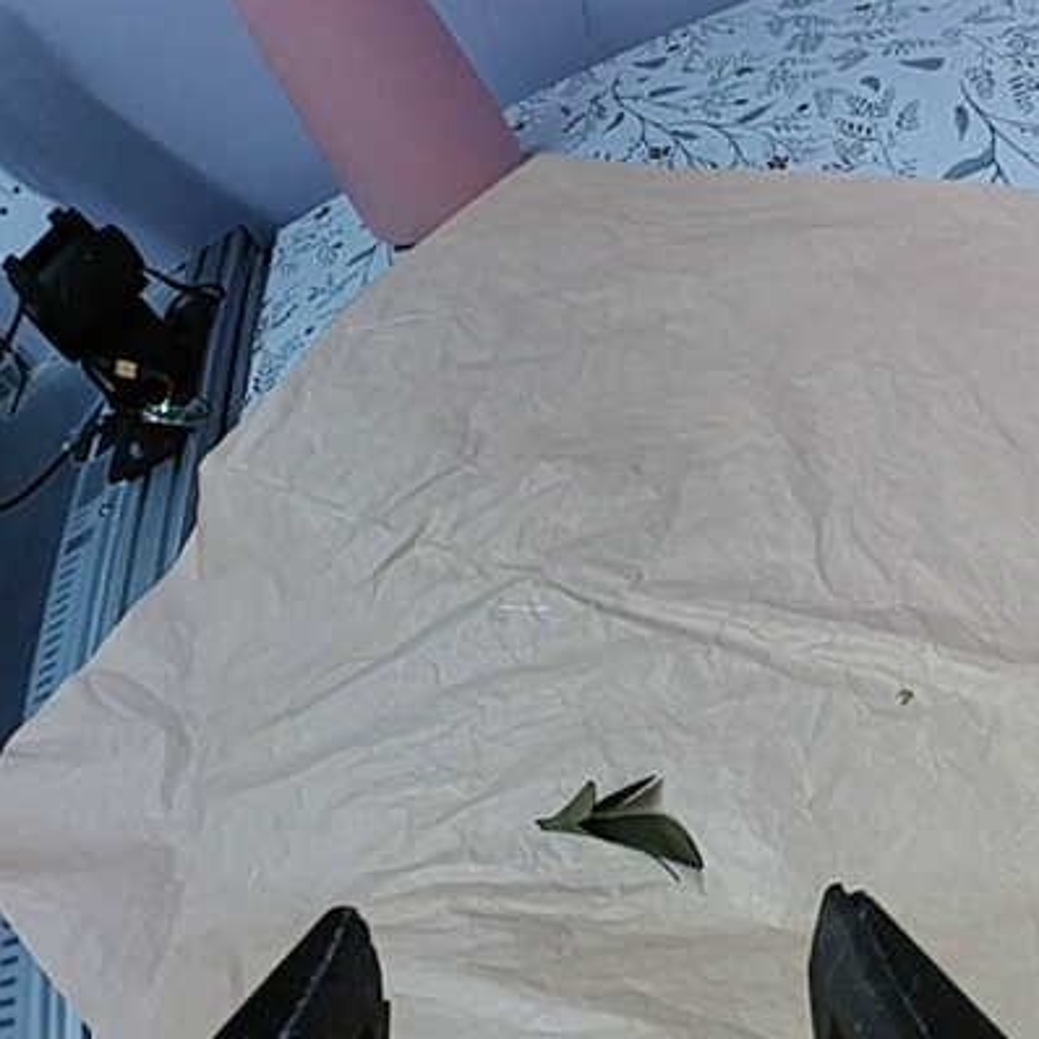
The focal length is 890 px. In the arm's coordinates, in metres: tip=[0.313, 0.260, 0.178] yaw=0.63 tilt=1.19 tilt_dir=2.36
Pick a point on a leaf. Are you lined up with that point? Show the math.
Leaf: pixel (661, 836)
Going straight down, the gripper lands at: (794, 1033)
Offset right in the image: about -0.042 m
Offset up in the image: about 0.071 m
Image right, in the arm's axes = (cos(yaw), sin(yaw)) = (cos(0.63), sin(0.63)) = (0.808, 0.589)
Image up, in the arm's axes = (-sin(yaw), cos(yaw)) = (-0.589, 0.808)
Move = offset right * image right + offset up * image up = -0.042 * (0.808, 0.589) + 0.071 * (-0.589, 0.808) = (-0.076, 0.033) m
Target = tip + move = (0.313, 0.260) + (-0.076, 0.033) = (0.237, 0.293) m
Distance to move = sqrt((-0.076)^2 + 0.033^2) = 0.083 m
Lined up (within 0.02 m)? 0.083 >= 0.02, so no
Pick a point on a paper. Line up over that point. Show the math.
Paper: pixel (672, 471)
Going straight down, the gripper lands at: (794, 1033)
Offset right in the image: about -0.029 m
Offset up in the image: about 0.224 m
Image right, in the arm's axes = (cos(yaw), sin(yaw)) = (cos(0.63), sin(0.63)) = (0.808, 0.589)
Image up, in the arm's axes = (-sin(yaw), cos(yaw)) = (-0.589, 0.808)
Move = offset right * image right + offset up * image up = -0.029 * (0.808, 0.589) + 0.224 * (-0.589, 0.808) = (-0.155, 0.164) m
Target = tip + move = (0.313, 0.260) + (-0.155, 0.164) = (0.158, 0.424) m
Distance to move = sqrt((-0.155)^2 + 0.164^2) = 0.226 m
Lined up to begin with (within 0.02 m)? 0.226 >= 0.02, so no
